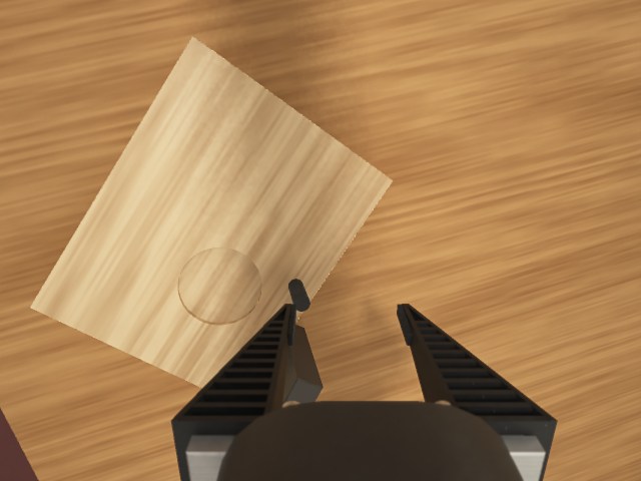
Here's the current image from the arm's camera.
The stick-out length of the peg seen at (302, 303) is 2.9 cm.
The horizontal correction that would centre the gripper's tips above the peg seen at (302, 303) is 2.2 cm.
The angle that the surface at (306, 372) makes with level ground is 90°.
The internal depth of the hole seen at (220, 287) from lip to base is 0.4 cm.
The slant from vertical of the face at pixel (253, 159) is 90°.
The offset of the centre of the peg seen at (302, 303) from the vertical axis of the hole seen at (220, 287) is 4.5 cm.
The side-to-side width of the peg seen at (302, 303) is 0.9 cm.
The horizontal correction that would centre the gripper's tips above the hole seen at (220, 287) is 5.9 cm.
